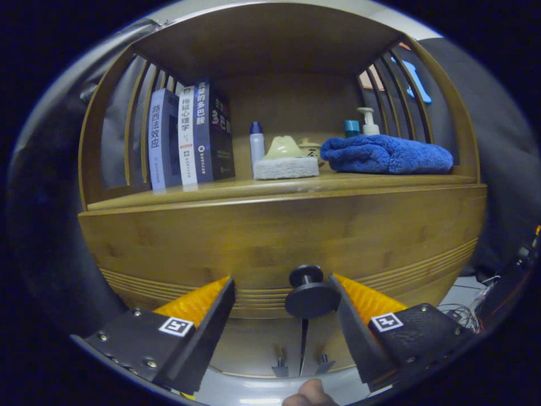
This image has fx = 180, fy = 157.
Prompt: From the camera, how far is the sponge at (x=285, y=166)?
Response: About 7 inches

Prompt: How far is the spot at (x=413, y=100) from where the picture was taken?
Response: About 9 inches

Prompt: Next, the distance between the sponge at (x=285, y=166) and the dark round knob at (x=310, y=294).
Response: About 5 inches

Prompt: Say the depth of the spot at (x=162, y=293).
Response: About 6 inches

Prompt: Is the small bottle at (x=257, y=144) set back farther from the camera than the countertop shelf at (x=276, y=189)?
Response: Yes

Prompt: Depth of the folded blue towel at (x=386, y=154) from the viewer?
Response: About 7 inches

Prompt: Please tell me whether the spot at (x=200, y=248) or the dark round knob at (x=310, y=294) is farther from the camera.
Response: The spot at (x=200, y=248)

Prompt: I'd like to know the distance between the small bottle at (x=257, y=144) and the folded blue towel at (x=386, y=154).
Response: About 11 inches

